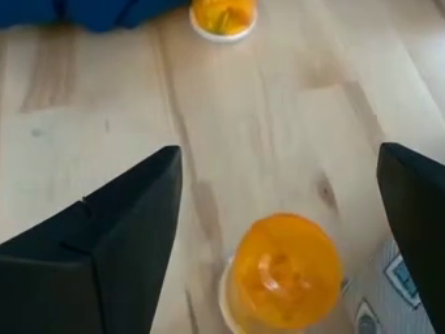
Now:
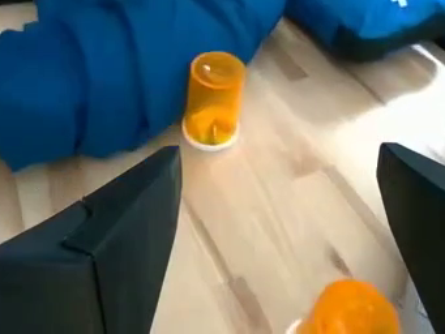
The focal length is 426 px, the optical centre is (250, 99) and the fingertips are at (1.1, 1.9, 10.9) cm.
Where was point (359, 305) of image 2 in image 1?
[298, 251]
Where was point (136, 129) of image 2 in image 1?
[126, 3]
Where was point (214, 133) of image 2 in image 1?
[224, 23]
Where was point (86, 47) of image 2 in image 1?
out of view
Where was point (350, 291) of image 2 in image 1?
[290, 231]
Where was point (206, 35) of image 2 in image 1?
out of view
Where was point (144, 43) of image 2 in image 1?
out of view
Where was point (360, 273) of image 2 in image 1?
[349, 209]
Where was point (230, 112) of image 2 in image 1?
[247, 1]
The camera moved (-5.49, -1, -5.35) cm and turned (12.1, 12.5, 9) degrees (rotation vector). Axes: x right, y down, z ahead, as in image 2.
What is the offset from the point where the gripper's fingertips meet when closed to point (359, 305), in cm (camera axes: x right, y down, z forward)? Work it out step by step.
Match in image 1: (298, 251)
Lens distortion: small
Corrected for the turn = (298, 251) rotated by (-12.1, -12.5, -9) degrees = (238, 358)
Parallax in x = 238 − 359 = -121 px
Pixels from centre = 238 − 250 = -12 px
Depth = (focal length × move right − pixels from centre × move ahead) ÷ parallax = (426 × (-5.49) − (-12) × (-5.35)) ÷ (-121) = (-2338.74 − 64.2) ÷ (-121) = -2402.94 ÷ (-121) = 19.9 cm
Right of the camera = (x − centre x) × depth ÷ focal length = (359 − 250) × 19.9 ÷ 426 = 5.1 cm
Down from the camera = (y − centre y) × depth ÷ focal length = (305 − 99) × 19.9 ÷ 426 = 9.6 cm
From the fingertips = (right, down, depth) − fingertips = (5.1, 9.6, 19.9) − (1.1, 1.9, 10.9) = (4.0, 7.7, 9.0) cm
Between the fingers? no
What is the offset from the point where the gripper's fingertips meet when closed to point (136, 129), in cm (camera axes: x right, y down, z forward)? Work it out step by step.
Match in image 1: (126, 3)
Lens distortion: small
Corrected for the turn = (126, 3) rotated by (-12.1, -12.5, -9) degrees = (13, 119)
Parallax in x = 13 − 136 = -123 px
Pixels from centre = 13 − 250 = -237 px
Depth = (focal length × move right − pixels from centre × move ahead) ÷ parallax = (426 × (-5.49) − (-237) × (-5.35)) ÷ (-123) = (-2338.74 − 1267.95) ÷ (-123) = -3606.69 ÷ (-123) = 29.3 cm
Right of the camera = (x − centre x) × depth ÷ focal length = (136 − 250) × 29.3 ÷ 426 = -7.8 cm
Down from the camera = (y − centre y) × depth ÷ focal length = (129 − 99) × 29.3 ÷ 426 = 2.1 cm
From the fingertips = (right, down, depth) − fingertips = (-7.8, 2.1, 29.3) − (1.1, 1.9, 10.9) = (-8.9, 0.2, 18.4) cm
Between the fingers? no
